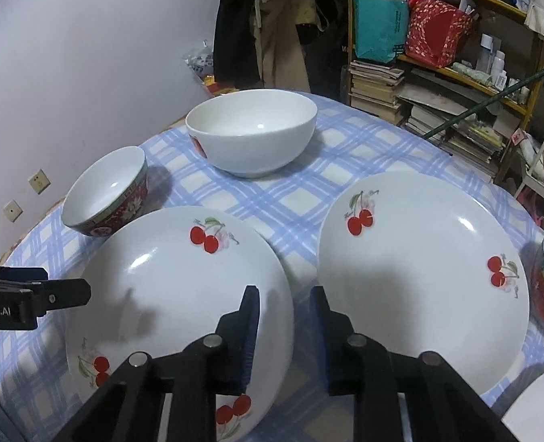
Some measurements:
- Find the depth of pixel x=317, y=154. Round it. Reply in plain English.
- Maybe 11in.
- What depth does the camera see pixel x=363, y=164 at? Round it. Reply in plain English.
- Somewhere near 10in.
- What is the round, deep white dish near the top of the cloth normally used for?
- It is normally used for holding or serving food.
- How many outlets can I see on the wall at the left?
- There are two outlets on the wall.
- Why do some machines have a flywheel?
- A flywheel stores rotational energy and helps keep a machine's speed steady.
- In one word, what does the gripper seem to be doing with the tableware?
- Arranging
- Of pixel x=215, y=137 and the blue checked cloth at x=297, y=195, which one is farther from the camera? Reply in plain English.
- That would be the blue checked cloth at x=297, y=195.
